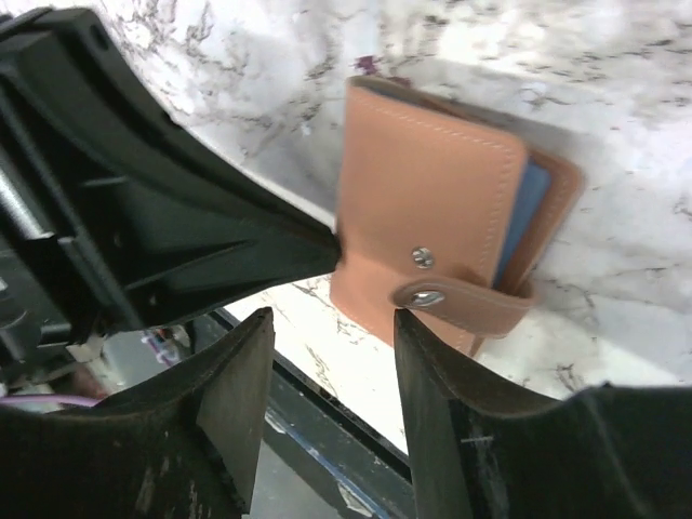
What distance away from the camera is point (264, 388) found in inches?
5.08

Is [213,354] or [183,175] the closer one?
[213,354]

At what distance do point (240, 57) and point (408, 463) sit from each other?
249 mm

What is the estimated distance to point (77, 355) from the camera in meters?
0.14

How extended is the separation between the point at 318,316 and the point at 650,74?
0.19 meters

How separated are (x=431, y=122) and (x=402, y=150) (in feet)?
0.05

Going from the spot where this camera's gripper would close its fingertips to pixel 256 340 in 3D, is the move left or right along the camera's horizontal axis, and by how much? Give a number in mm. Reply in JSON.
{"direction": "left", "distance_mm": 20}

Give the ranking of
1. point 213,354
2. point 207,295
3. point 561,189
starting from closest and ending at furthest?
point 213,354 < point 561,189 < point 207,295

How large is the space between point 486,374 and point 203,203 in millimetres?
105

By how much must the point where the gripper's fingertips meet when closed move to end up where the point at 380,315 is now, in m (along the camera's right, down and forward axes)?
(0.019, 0.003, 0.032)

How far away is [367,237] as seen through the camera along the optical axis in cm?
16.4

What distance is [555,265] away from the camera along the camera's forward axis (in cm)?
14.1

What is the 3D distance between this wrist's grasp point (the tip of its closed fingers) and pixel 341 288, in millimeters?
44

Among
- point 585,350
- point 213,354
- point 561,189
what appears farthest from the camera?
point 585,350

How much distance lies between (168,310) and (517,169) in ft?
0.44

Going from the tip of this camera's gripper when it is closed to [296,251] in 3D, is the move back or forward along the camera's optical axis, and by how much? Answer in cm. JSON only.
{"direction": "forward", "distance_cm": 1.9}

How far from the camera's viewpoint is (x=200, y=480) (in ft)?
0.25

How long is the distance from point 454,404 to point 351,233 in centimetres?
11.0

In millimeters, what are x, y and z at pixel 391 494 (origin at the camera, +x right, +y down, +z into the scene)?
(30, 162, 295)

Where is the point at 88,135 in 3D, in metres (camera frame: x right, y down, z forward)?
(-0.072, -0.035, 0.115)

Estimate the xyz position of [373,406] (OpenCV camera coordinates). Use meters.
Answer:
(0.015, 0.087, 0.257)

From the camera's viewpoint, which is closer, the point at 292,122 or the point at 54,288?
the point at 54,288

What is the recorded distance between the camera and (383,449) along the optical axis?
0.919ft

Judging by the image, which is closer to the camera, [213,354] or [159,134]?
[213,354]

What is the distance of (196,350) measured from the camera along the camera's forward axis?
0.44m

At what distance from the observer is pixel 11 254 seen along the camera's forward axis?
122 mm

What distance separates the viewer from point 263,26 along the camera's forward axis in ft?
0.59
